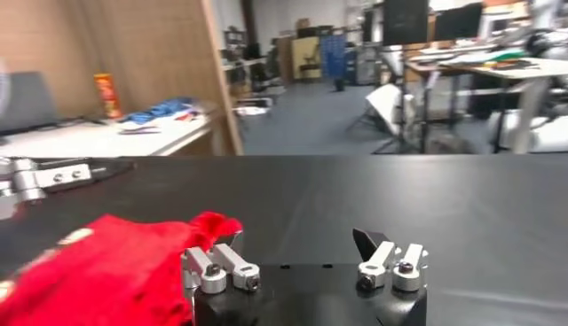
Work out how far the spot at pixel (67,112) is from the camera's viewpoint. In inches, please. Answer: 60.0 in.
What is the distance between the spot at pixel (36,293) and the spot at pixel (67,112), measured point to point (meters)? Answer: Straight line: 1.580 m.
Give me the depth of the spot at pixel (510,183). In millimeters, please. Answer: 455 mm, roughly.
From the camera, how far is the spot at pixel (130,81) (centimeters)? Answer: I'd estimate 150.7 cm.
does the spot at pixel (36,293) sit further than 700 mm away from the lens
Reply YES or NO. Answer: NO
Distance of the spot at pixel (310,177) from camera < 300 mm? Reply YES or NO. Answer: NO
